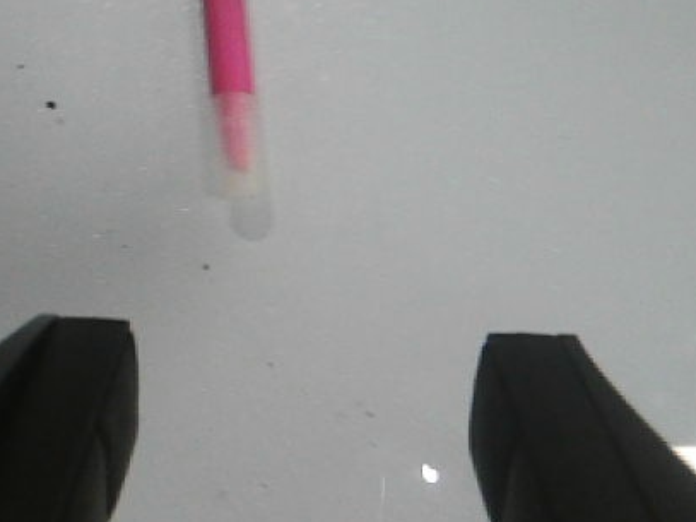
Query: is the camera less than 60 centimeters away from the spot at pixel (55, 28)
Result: yes
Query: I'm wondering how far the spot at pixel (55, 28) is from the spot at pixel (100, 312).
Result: Just about 10.4 centimeters.
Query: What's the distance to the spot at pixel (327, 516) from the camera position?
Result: Roughly 28.4 centimeters.
